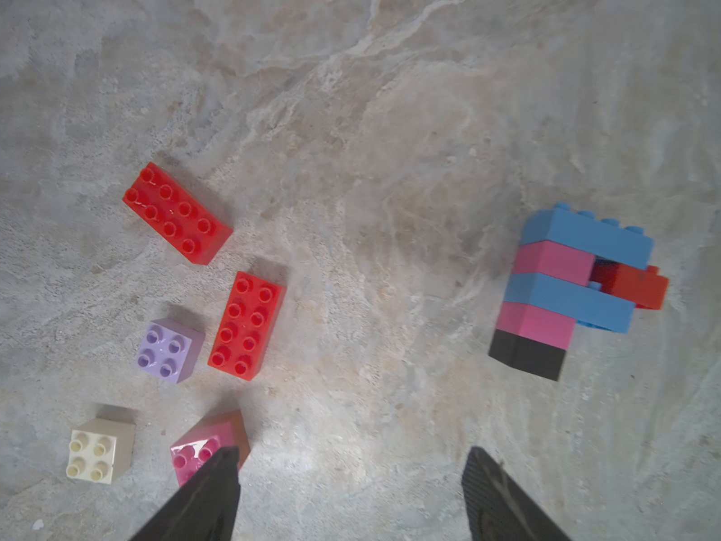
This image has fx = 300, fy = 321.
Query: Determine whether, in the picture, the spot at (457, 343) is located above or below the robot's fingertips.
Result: Above.
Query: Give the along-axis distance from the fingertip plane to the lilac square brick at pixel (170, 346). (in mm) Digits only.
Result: 103
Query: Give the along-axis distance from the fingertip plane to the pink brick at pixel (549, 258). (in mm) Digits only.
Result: 114
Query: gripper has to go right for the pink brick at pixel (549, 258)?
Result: Yes.
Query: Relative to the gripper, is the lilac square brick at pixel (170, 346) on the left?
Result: Yes.
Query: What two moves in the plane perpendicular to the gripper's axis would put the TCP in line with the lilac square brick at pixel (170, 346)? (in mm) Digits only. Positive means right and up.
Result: (-121, -37)
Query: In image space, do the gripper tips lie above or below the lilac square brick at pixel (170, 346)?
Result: Below.
